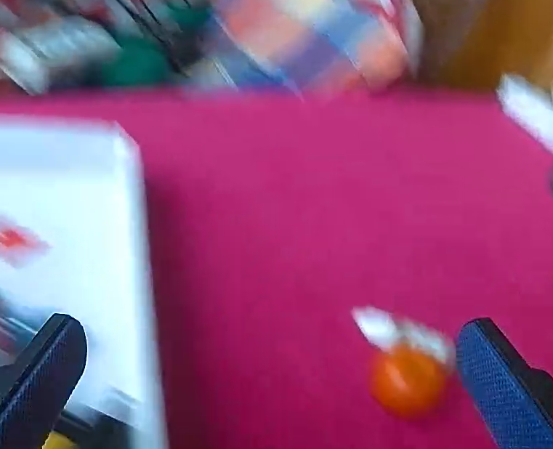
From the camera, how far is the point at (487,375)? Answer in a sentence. Its depth is about 9.3 centimetres.
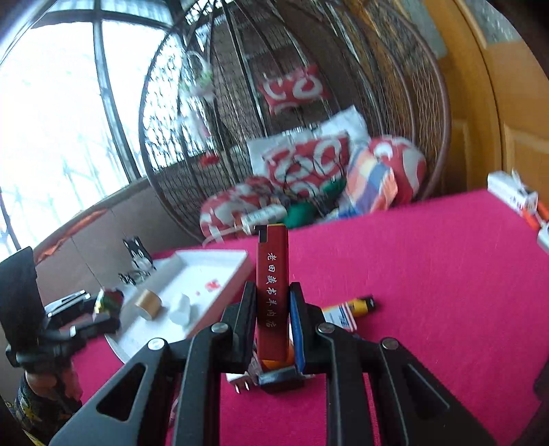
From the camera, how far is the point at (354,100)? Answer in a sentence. Its depth is about 78.9 centimetres.
